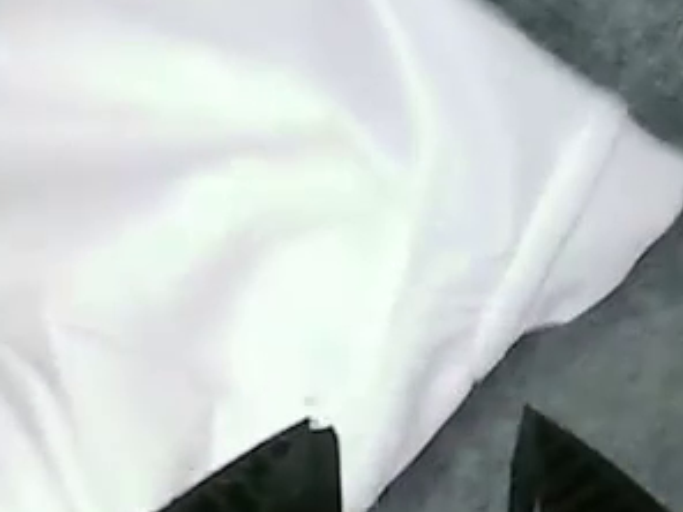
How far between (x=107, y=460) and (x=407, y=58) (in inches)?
4.36

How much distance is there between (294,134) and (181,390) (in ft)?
0.204

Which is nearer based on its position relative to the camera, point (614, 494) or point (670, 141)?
point (614, 494)

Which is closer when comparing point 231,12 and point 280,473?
point 280,473

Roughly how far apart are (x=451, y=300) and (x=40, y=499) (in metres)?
0.104

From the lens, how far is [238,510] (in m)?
0.113

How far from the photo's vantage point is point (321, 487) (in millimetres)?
125

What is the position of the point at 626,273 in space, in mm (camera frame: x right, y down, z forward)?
(63, 4, 227)

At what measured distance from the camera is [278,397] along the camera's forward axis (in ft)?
0.761

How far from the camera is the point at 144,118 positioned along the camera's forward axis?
0.222 meters

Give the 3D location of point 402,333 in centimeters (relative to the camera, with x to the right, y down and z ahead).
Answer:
(1.3, 1.7, 22.4)

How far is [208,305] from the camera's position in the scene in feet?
0.755

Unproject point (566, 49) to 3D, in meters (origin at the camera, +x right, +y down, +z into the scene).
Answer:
(0.047, -0.043, 0.218)

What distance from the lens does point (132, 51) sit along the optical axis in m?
0.218

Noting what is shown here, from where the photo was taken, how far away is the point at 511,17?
8.54 inches

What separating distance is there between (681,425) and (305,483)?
0.144m

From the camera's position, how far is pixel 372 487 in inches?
9.11

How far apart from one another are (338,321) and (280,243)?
0.069 feet

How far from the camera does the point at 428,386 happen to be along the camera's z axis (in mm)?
227

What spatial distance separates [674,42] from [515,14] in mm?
34

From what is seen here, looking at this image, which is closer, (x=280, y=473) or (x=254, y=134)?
(x=280, y=473)
